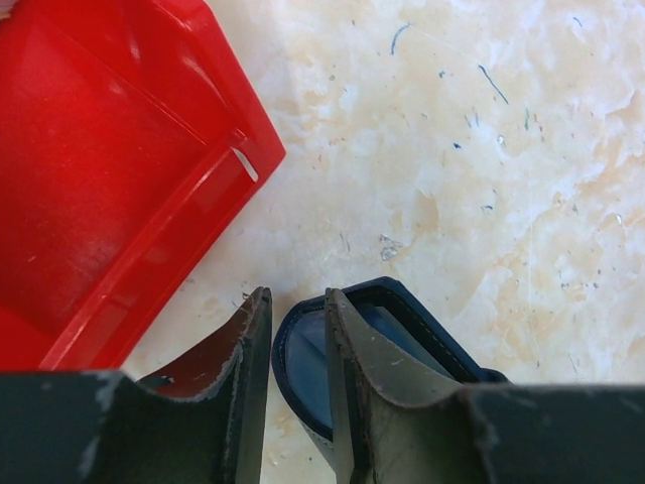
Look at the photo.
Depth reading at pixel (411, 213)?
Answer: In this image, the depth of pixel (411, 213) is roughly 0.208 metres.
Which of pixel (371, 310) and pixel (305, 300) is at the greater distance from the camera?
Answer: Of pixel (371, 310) and pixel (305, 300), the more remote from the camera is pixel (305, 300).
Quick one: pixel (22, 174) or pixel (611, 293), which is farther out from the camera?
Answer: When pixel (611, 293) and pixel (22, 174) are compared by camera distance, the farther is pixel (611, 293).
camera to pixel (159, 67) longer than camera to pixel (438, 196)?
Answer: nope
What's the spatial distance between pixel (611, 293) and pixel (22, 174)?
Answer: Measured in 3D, the distance from pixel (611, 293) to pixel (22, 174) is 0.289 metres.
